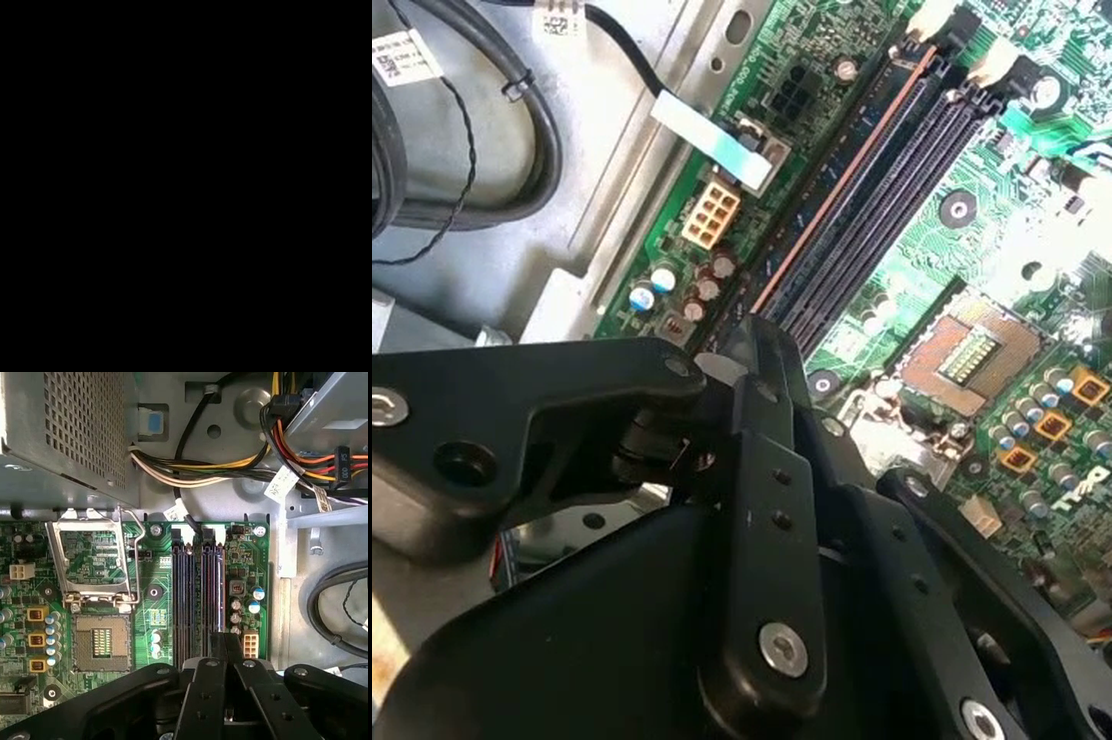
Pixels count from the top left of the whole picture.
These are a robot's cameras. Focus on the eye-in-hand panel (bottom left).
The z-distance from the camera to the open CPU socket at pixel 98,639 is 21.6 centimeters.
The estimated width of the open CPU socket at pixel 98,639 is 4.0 centimeters.
